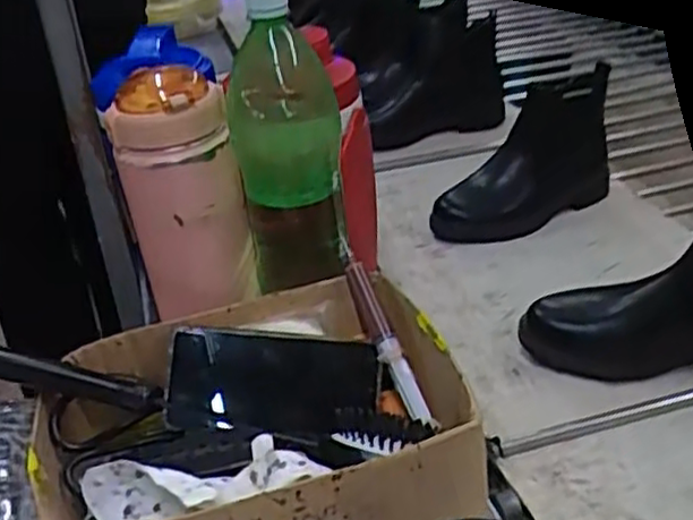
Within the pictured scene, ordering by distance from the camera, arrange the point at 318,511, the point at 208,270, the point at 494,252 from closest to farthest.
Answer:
1. the point at 318,511
2. the point at 208,270
3. the point at 494,252

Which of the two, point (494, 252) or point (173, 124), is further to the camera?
point (494, 252)

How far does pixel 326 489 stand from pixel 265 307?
0.614 ft

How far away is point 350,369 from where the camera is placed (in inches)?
24.04

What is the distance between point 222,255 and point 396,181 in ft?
1.483

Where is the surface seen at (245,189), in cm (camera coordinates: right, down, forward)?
(-8.1, -5.6, 62.6)

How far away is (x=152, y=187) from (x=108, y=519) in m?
0.250

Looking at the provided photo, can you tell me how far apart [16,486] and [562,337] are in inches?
19.24

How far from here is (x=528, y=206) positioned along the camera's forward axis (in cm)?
92.7

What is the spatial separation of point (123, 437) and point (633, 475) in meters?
0.385

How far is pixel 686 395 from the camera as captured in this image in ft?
2.220

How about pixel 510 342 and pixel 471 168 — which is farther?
pixel 471 168

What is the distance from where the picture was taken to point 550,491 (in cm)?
60.5

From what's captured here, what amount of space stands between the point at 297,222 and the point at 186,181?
0.348ft

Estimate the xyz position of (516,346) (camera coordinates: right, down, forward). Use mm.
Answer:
(163, 82, 751)

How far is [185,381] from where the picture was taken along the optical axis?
0.600 meters

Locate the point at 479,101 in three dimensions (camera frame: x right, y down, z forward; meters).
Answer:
(0.212, -0.253, 1.247)

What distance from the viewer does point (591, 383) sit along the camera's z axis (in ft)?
2.278

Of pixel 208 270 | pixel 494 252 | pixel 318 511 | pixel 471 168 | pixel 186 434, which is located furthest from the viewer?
pixel 471 168

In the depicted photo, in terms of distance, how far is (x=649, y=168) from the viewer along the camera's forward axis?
106.8cm

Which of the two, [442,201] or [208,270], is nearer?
[208,270]

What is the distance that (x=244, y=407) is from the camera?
601 millimetres

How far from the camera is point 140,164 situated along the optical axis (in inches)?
23.55
